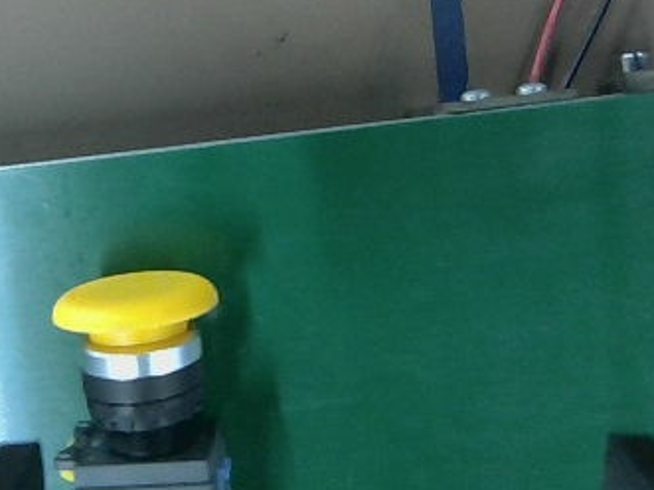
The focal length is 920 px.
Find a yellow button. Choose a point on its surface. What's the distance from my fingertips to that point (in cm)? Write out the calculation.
Where the fingertips would meet: pixel (318, 459), depth ≈ 16.0 cm
Yellow button: pixel (149, 307), depth ≈ 22.3 cm
Forward = object depth - fingertip depth = 22.3 - 16.0 = 6.3 cm
Right of the fingertips ≈ -3.6 cm
Down from the fingertips ≈ -1.4 cm
Straight-line distance = sqrt(forward^2 + right^2 + down^2) = sqrt(6.3^2 + (-3.6)^2 + (-1.4)^2) = 7.4 cm
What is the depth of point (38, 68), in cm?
31.2
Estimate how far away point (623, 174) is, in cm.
23.2
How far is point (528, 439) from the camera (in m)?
0.23
